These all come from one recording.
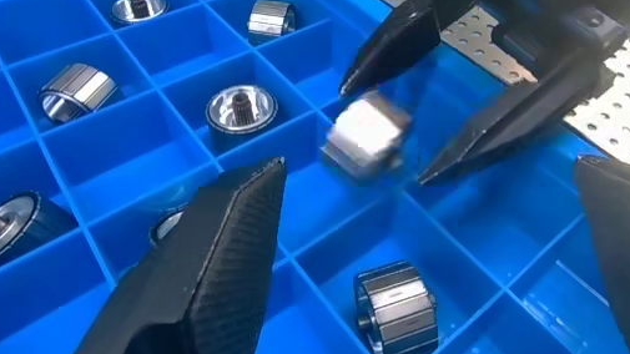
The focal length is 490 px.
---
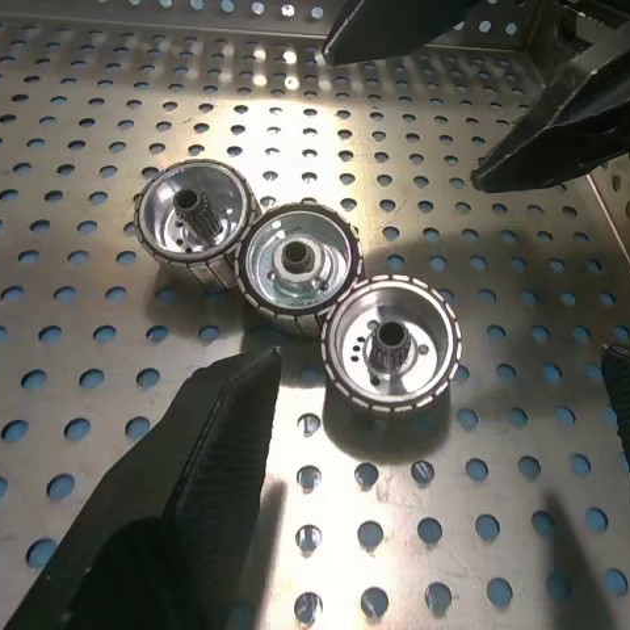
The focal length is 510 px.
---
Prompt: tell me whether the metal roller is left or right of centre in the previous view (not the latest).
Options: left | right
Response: left

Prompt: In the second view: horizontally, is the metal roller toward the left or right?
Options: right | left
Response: left

